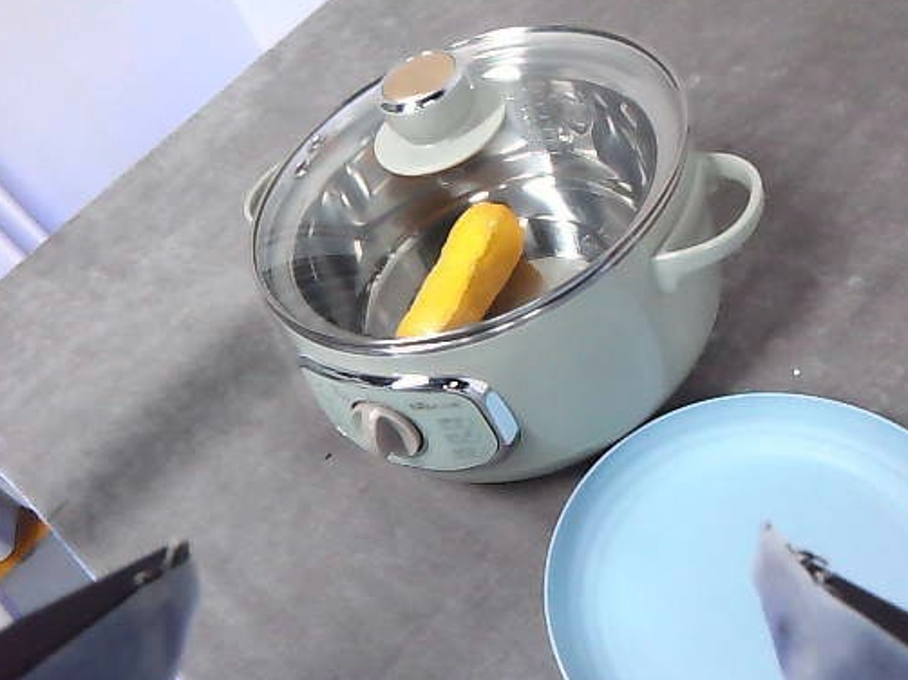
Where, right or left, would the plate at (661, 642) be in a left-right mirrored copy of the picture? left
Imagine wiping the image blank with a sideways stroke beginning at the right border. Does the plate at (661, 642) vanish ahead of the centre point? yes
